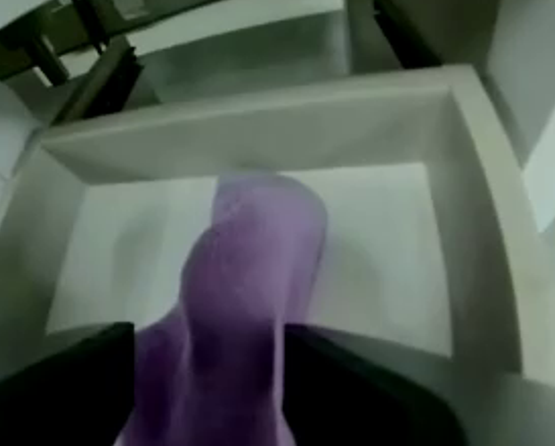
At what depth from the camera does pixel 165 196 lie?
18.4cm

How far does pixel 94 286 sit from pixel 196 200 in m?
0.084

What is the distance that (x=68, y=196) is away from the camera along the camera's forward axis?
18.0 centimetres

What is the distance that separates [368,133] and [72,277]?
195 millimetres

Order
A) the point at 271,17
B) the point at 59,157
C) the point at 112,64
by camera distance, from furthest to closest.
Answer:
the point at 271,17, the point at 112,64, the point at 59,157

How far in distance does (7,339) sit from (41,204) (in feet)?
0.282

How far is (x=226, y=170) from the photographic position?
0.176 metres

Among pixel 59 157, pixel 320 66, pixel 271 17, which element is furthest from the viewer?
pixel 320 66

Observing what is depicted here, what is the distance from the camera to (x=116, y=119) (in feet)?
0.474

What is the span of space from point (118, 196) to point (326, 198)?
135 mm

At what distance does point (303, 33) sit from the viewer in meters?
0.489

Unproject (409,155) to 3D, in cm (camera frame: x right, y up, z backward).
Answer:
(7.0, 3.3, -15.8)

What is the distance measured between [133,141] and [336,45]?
48.6 centimetres

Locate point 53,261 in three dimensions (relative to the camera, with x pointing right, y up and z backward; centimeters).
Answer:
(-14.4, -3.0, -16.9)

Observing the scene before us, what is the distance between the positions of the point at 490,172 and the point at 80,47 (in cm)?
63.1

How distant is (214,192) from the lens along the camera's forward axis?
180 mm

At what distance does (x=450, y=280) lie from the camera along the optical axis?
0.455ft

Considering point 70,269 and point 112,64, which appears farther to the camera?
point 112,64

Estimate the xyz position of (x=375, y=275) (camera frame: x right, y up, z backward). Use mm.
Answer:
(47, -25, -150)

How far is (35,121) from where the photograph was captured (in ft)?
0.563

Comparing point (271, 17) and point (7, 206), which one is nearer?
point (7, 206)

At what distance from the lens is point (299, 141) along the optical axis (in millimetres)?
151

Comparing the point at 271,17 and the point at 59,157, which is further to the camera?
the point at 271,17
